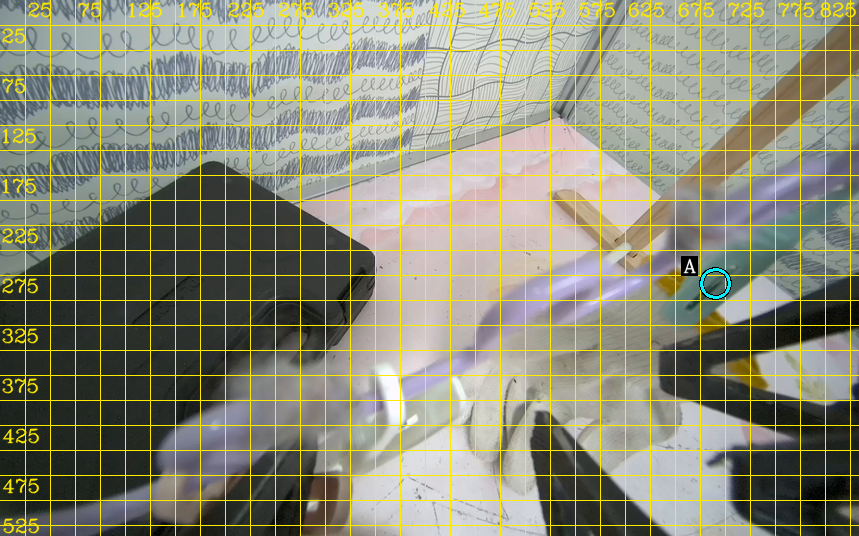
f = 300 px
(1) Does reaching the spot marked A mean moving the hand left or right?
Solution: Right.
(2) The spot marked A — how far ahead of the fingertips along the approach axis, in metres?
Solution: 0.051 m.
